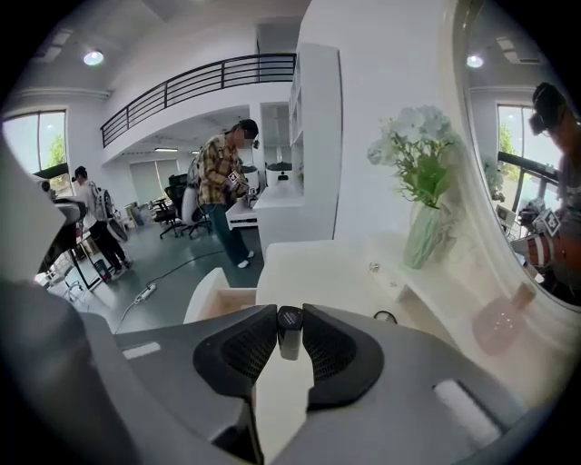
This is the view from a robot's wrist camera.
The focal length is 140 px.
Q: Camera-to-plaid shirt @ column 222, row 195 range? [cm] Answer in JSON.
A: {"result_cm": 114.3}
Q: dist the plaid shirt @ column 222, row 195 to the drawer @ column 217, row 298? [cm] Answer in JSON.
A: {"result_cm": 101.4}
Q: Depth difference? the point at column 265, row 265 vs. the small dark makeup tube @ column 289, row 329. [cm] Answer in JSON.
A: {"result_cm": 32.0}
Q: Tell which is farther away: the point at column 342, row 199 or the drawer @ column 217, row 298. Answer in JSON.
A: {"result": "point at column 342, row 199"}
Q: Who's closer to the camera, the point at column 298, row 194 or the point at column 353, row 309? Answer in JSON.
A: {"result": "point at column 353, row 309"}
